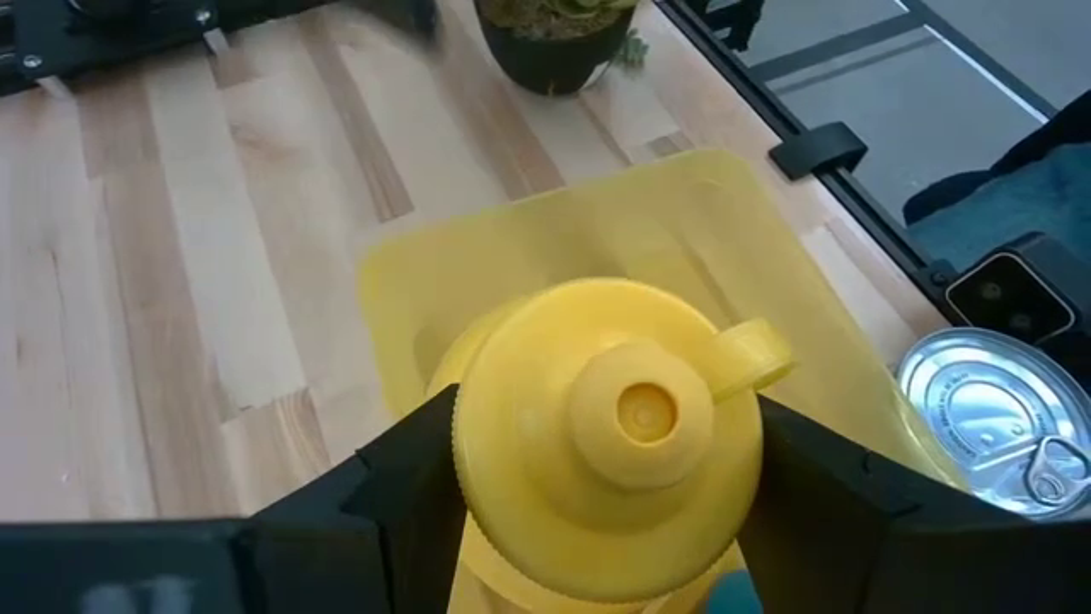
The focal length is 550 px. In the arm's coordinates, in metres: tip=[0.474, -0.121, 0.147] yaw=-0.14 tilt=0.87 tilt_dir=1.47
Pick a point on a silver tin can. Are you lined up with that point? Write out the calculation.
Silver tin can: pixel (998, 420)
Going straight down, the gripper lands at: (599, 407)
Gap right in the picture ~ 0.177 m
Gap up in the picture ~ 0.039 m (measured in the arm's xy plane; from this camera angle, the point appears below the landing spot)
Picture right, in the arm's axes = (cos(yaw), sin(yaw)) = (cos(-0.14), sin(-0.14)) = (0.990, -0.140)
Picture up, in the arm's axes = (-sin(yaw), cos(yaw)) = (0.140, 0.990)
Move = gap right * picture right + gap up * picture up = 0.177 * (0.990, -0.140) + 0.039 * (0.140, 0.990) = (0.181, 0.014) m
Goal = tip + move = (0.474, -0.121) + (0.181, 0.014) = (0.655, -0.107) m
Distance to move = sqrt(0.181**2 + 0.014**2) = 0.182 m
Lined up (within 0.02 m)? 0.182 >= 0.02, so no
